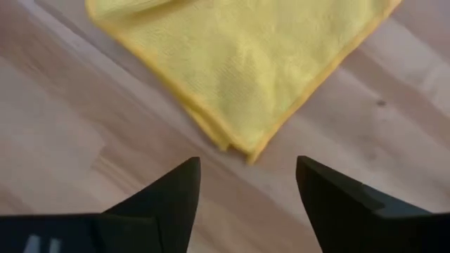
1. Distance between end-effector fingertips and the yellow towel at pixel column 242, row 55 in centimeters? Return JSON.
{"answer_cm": 7.7}
